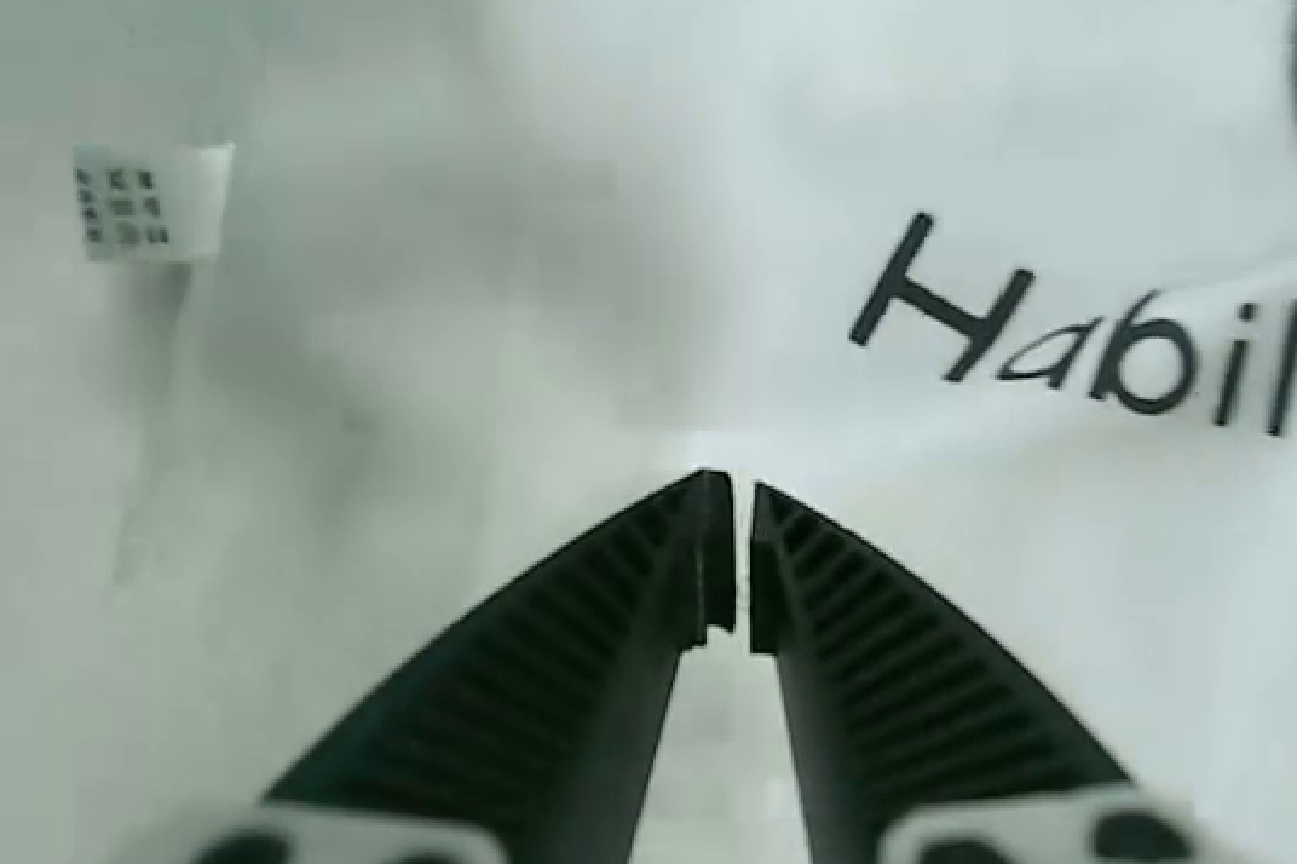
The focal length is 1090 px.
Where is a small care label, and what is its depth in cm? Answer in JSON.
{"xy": [134, 197], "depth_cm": 16.3}
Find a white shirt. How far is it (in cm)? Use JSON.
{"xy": [722, 139], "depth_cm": 16.7}
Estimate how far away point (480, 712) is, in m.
0.092
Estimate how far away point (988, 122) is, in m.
0.167
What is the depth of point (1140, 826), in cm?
7.7
